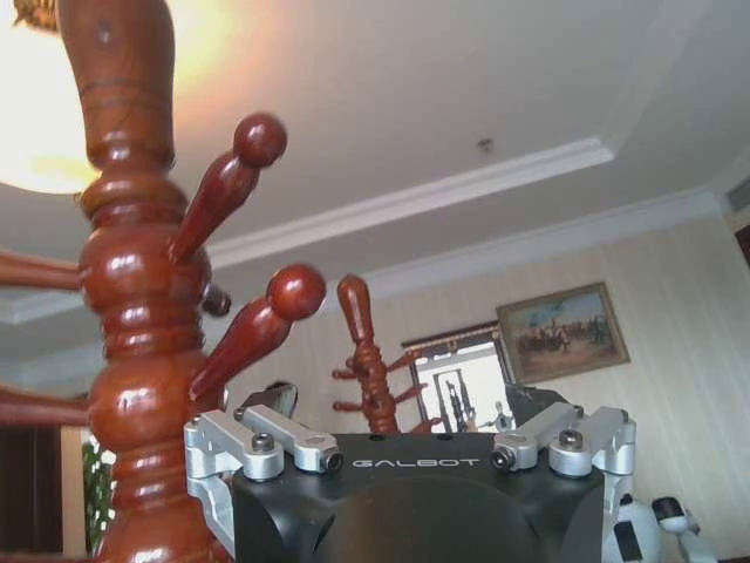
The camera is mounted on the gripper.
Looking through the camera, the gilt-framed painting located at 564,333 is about 3.39 metres away.
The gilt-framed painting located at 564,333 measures 0.81 metres across.
